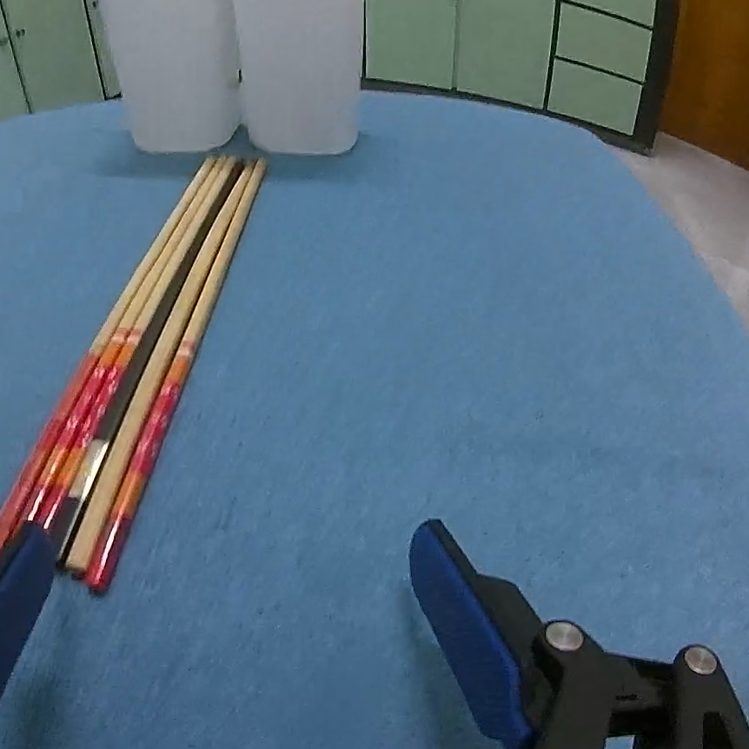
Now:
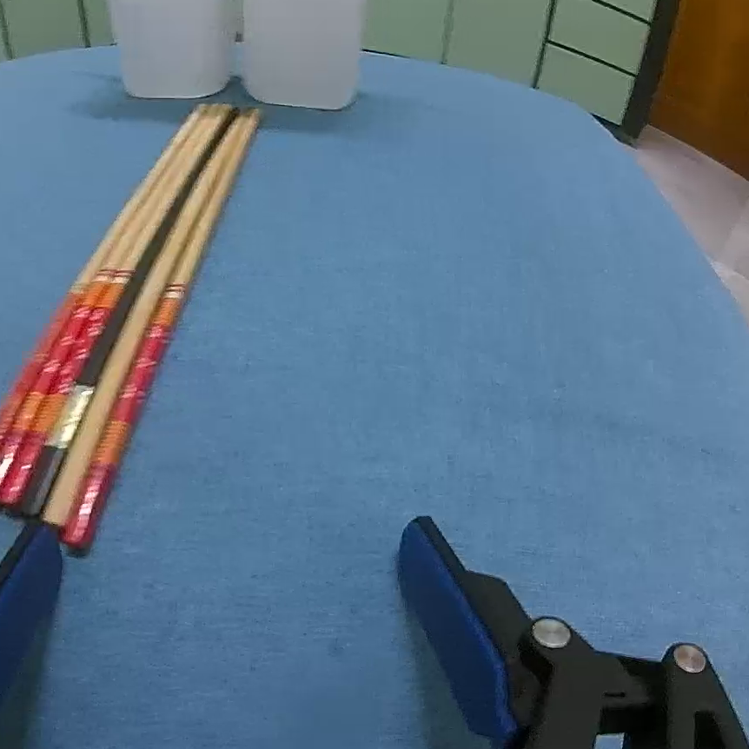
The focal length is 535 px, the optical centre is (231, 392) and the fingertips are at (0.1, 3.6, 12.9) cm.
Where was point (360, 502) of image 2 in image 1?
[349, 543]
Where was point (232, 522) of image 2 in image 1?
[237, 563]
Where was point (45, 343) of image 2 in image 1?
[66, 402]
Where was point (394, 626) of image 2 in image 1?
[388, 654]
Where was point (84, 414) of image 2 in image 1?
[102, 467]
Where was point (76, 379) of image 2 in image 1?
[95, 434]
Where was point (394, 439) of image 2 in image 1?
[379, 480]
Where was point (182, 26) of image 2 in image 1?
[183, 82]
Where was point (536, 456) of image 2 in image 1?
[516, 487]
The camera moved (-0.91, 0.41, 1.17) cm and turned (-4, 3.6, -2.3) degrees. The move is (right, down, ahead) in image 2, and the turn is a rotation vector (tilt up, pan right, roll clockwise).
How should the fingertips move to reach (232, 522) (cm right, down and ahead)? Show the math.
Same point in image 1: (237, 563)
Lens distortion: small
Without the rotation = (237, 563) rotated by (4, -3.6, 2.3) degrees = (198, 522)
Parallax in x = 198 − 232 = -34 px
Pixels from centre = 198 − 231 = -33 px
Depth = (focal length × move right − pixels from centre × move ahead) ÷ parallax = (535 × (-0.91) − (-33) × 1.17) ÷ (-34) = (-486.85 − (-38.61)) ÷ (-34) = -448.24 ÷ (-34) = 13.2 cm
Right of the camera = (x − centre x) × depth ÷ focal length = (232 − 231) × 13.2 ÷ 535 = 0.0 cm
Down from the camera = (y − centre y) × depth ÷ focal length = (522 − 392) × 13.2 ÷ 535 = 3.2 cm
Offset = (right, down, depth) − fingertips = (0.0, 3.2, 13.2) − (0.1, 3.6, 12.9) = (-0.1, -0.4, 0.3) cm
Would the fingertips close on that exact spot? yes
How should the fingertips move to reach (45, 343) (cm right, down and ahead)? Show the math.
Same point in image 1: (66, 402)
Lens distortion: too large to triangulate
Depth ≈ 16.0 cm
Right of the camera ≈ -5.8 cm
Down from the camera ≈ -1.5 cm
Offset = (right, down, depth) − fingertips = (-5.8, -1.5, 16.0) − (0.1, 3.6, 12.9) = (-5.9, -5.1, 3.1) cm
Would the fingertips close on that exact spot? no
